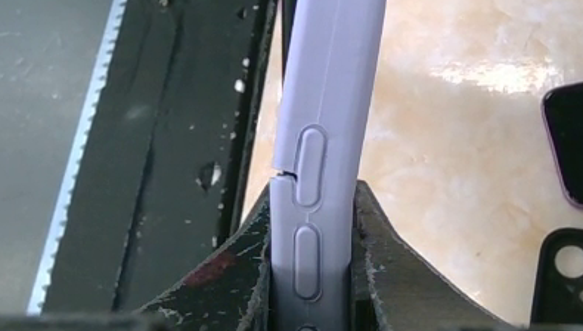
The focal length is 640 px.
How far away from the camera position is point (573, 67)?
1.180ft

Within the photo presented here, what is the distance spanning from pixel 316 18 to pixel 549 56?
326 mm

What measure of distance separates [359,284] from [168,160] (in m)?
0.361

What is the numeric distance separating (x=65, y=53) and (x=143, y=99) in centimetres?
9.2

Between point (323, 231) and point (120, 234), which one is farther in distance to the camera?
point (120, 234)

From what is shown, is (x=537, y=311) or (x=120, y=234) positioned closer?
(x=537, y=311)

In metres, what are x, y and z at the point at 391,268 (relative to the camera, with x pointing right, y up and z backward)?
(0.015, -0.015, -0.094)

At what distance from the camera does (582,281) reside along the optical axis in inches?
12.63

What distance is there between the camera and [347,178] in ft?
0.292

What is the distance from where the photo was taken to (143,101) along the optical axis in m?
0.461

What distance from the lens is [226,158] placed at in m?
0.425

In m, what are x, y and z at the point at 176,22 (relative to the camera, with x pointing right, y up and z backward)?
(-0.085, 0.106, -0.475)

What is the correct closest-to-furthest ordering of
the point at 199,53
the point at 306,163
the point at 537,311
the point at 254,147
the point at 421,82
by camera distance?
the point at 306,163, the point at 537,311, the point at 421,82, the point at 254,147, the point at 199,53

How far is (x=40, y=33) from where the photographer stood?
52.3 cm

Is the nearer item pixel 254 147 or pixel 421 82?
pixel 421 82

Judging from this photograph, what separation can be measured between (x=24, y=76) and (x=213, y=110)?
0.576 ft

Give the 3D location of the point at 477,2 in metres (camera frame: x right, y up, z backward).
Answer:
(0.120, 0.105, -0.397)

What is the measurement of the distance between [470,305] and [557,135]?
291mm

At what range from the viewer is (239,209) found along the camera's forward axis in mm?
414

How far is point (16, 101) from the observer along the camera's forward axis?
506 mm

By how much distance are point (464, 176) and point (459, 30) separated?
0.097 meters

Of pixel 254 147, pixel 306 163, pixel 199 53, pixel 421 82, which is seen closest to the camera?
pixel 306 163

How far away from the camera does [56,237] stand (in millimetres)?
450
